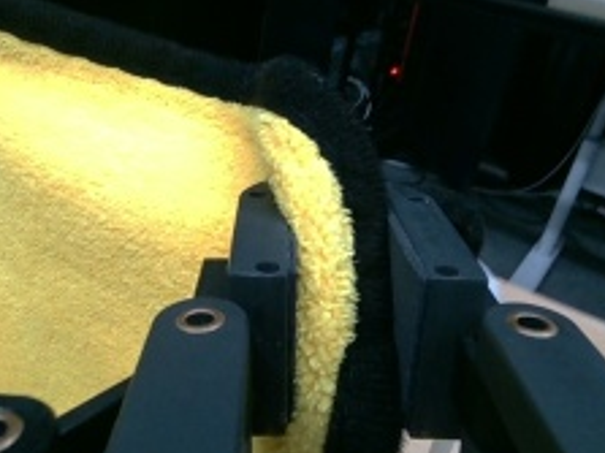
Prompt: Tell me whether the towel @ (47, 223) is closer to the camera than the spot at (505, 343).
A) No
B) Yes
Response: A

